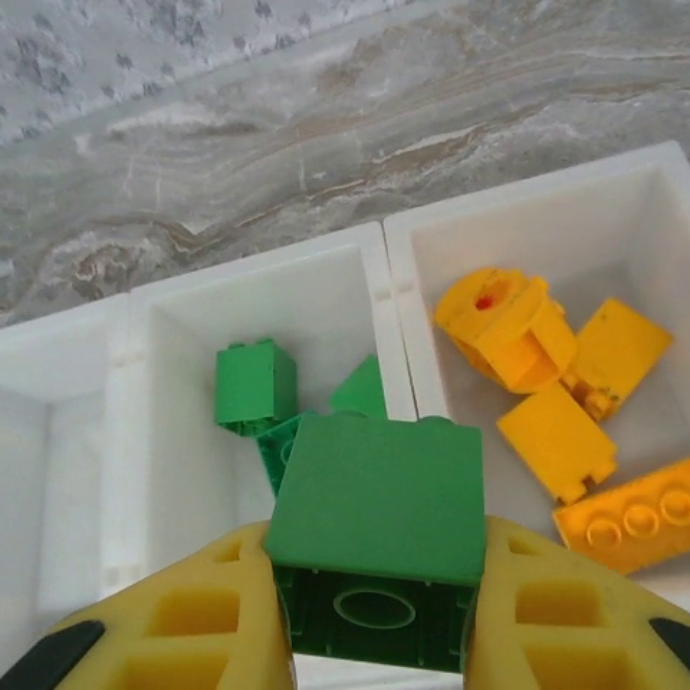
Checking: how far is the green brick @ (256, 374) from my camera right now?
27.5 centimeters
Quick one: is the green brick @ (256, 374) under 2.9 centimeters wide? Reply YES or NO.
NO
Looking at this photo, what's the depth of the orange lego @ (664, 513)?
22.7 centimeters
